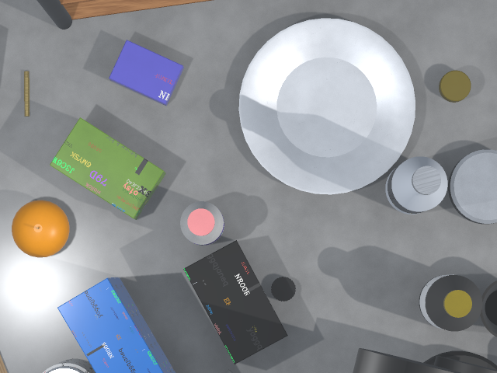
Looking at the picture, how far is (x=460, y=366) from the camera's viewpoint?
238.1 centimetres

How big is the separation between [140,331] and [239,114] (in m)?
0.311

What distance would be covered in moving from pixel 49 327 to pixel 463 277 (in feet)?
1.587

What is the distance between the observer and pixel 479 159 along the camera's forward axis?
99.41 inches

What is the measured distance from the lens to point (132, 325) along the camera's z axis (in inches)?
92.23

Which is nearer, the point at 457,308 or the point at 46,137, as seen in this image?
the point at 457,308

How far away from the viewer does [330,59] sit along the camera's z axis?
2.561 metres

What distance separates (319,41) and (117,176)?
0.284 metres

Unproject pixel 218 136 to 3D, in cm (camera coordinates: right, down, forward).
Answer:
(-3.5, -5.8, 256.2)

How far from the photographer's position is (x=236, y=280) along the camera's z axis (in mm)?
2479

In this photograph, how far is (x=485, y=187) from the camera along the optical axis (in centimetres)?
252.4

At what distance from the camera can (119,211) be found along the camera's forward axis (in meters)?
2.558

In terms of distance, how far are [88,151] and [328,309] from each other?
333 millimetres

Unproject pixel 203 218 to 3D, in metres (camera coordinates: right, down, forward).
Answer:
(-0.050, 0.035, 2.435)

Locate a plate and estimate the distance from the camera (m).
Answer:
(327, 106), 2.559 m

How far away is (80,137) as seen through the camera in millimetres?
2494
